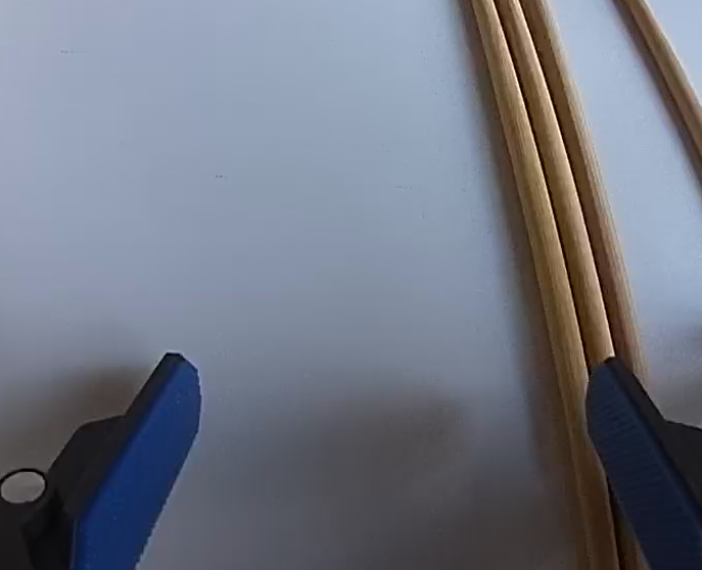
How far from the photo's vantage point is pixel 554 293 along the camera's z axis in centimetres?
14.0

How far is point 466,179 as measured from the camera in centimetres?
15.0

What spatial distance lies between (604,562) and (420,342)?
0.067 m

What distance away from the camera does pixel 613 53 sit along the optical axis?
16.4cm

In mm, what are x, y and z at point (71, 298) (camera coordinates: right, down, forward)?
(-65, 5, 135)

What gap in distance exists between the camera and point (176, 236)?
14.1 centimetres

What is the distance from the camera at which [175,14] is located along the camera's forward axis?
0.515ft

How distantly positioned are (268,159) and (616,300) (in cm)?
9.0

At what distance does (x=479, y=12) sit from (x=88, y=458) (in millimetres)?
147

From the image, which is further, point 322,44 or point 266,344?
point 322,44

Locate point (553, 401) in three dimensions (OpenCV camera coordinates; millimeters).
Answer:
(46, 28, 137)

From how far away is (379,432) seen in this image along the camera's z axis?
13.3 centimetres

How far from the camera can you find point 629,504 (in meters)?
0.093

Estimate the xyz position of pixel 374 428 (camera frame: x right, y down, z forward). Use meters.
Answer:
(0.005, 0.031, 0.133)

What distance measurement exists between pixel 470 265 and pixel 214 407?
6.6 cm

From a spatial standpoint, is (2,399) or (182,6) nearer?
(2,399)

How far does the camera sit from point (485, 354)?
139mm

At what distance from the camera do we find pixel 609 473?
104mm

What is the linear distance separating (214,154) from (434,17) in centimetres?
7.3
